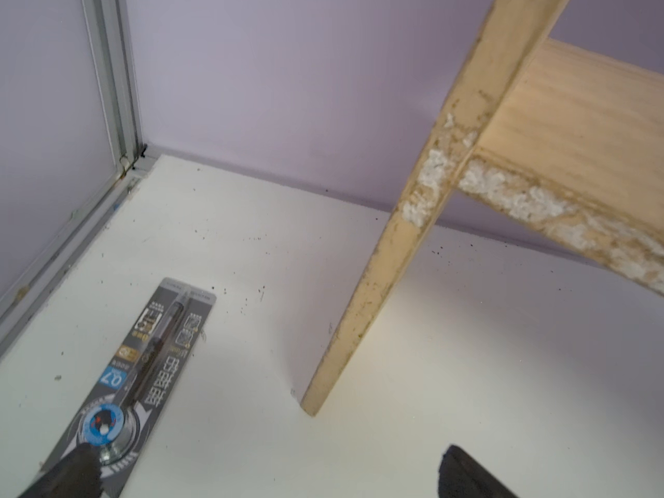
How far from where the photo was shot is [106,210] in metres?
0.366

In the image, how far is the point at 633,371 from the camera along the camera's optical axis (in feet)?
1.294

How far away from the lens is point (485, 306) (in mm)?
403

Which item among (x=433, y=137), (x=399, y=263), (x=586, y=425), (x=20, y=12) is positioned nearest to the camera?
(x=433, y=137)

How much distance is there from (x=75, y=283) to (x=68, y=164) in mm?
130

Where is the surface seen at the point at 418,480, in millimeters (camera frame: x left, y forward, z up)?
(-59, 261, -156)

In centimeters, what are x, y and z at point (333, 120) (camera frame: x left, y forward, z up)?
(0.3, 44.1, 14.7)

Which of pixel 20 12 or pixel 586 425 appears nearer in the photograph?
pixel 20 12

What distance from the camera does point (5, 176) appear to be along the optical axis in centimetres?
25.8

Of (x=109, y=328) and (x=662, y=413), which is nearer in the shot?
(x=109, y=328)

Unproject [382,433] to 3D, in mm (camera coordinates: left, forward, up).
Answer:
(-36, 275, -134)

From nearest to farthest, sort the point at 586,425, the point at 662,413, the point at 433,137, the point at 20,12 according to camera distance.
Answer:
the point at 433,137
the point at 20,12
the point at 586,425
the point at 662,413

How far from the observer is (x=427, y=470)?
26.6 centimetres

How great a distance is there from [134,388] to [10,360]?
0.337ft

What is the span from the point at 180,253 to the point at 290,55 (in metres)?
0.243

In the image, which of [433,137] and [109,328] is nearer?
[433,137]

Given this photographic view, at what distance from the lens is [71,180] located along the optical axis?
33.8 centimetres

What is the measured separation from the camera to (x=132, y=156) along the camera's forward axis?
0.433m

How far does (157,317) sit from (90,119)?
9.27 inches

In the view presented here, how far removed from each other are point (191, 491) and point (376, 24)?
1.393ft

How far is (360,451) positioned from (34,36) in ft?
1.383

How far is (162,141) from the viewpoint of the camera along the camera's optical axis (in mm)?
469

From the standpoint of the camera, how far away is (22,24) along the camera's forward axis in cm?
25.5
